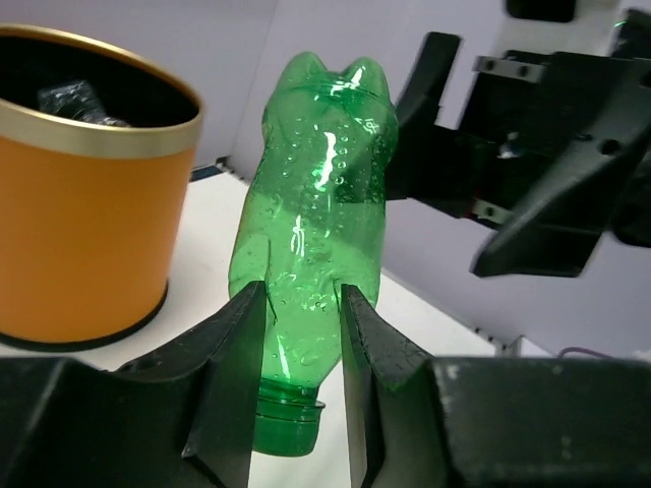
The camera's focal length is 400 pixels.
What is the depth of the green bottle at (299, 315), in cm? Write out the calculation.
Real size: about 14.9 cm
Endpoints: (283, 455), (329, 71)
Size in the image = sqrt((329 - 283)^2 + (455 - 71)^2) = 387 px
Distance = focal length * real size / size in the image = 400 * 14.9 / 387 = 15.4 cm
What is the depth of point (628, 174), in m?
0.180
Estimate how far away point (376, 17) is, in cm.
70.9
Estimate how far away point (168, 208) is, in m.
0.411
